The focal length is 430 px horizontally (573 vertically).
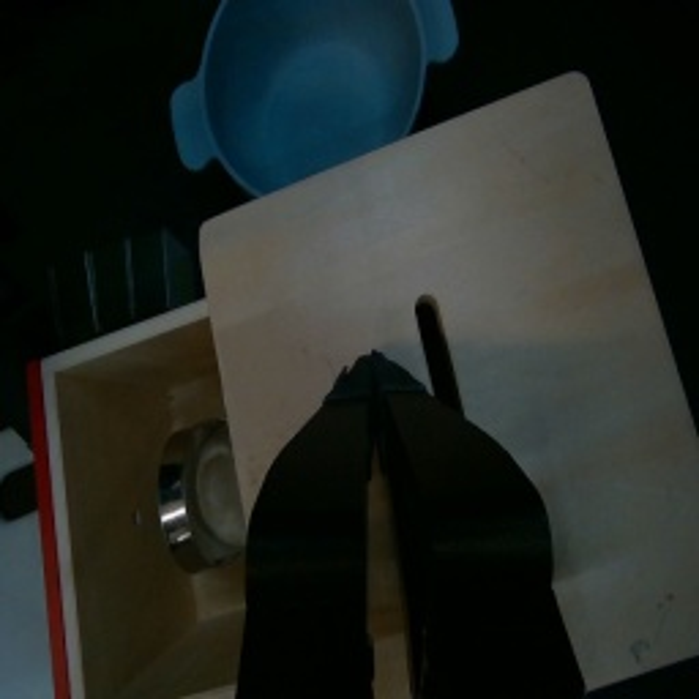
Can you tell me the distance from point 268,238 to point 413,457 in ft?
0.233

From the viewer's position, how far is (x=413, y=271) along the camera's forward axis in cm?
12.9

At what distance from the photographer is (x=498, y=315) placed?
0.416 feet

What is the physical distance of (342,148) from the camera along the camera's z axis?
23.7 cm

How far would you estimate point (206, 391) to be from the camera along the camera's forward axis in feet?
0.755

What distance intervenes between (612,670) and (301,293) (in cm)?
11.9

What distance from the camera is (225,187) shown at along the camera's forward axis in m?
0.240

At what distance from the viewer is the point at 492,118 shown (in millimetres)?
131

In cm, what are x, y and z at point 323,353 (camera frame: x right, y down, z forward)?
(-0.7, 0.1, 12.8)

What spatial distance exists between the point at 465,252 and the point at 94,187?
22.0 cm

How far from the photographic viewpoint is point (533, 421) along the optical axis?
124 millimetres

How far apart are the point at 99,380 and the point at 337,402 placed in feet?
0.397

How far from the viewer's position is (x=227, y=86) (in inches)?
9.23

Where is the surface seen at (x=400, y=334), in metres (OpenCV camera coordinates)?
(0.016, -0.004, 0.128)

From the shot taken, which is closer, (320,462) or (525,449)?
(320,462)

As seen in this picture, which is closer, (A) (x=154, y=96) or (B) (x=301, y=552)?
(B) (x=301, y=552)

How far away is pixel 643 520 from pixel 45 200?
304 millimetres

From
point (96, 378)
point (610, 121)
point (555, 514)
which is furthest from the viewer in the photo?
point (610, 121)

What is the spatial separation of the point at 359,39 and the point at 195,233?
123mm

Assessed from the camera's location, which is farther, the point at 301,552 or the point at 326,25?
the point at 326,25

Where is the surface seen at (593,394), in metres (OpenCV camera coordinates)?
(0.072, 0.010, 0.123)

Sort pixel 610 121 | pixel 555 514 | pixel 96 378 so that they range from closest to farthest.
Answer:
pixel 555 514 → pixel 96 378 → pixel 610 121

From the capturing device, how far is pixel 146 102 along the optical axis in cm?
24.6
